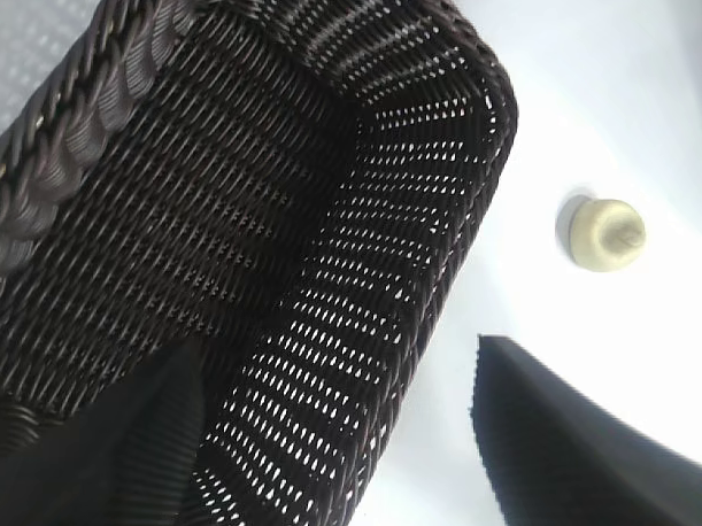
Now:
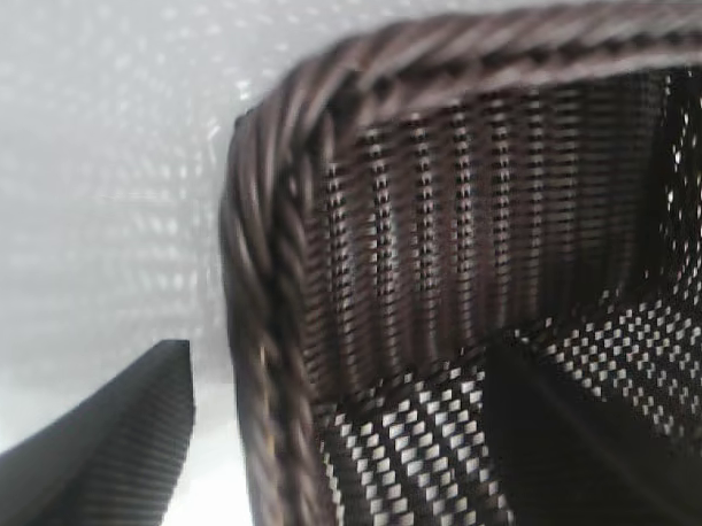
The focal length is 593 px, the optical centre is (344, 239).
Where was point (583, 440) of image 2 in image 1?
on the gripper
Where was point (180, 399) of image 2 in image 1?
on the gripper
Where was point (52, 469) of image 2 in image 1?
on the gripper
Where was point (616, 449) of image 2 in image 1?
on the gripper
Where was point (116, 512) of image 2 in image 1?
on the gripper
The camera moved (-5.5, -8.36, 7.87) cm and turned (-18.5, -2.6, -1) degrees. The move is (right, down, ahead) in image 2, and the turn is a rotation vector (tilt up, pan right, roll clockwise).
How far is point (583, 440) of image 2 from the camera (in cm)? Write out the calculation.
Same point in image 1: it moves with the camera, so can't triangulate
Estimated depth: about 8.4 cm
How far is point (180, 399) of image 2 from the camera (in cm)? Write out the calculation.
Same point in image 1: it moves with the camera, so can't triangulate
Estimated depth: about 11.0 cm
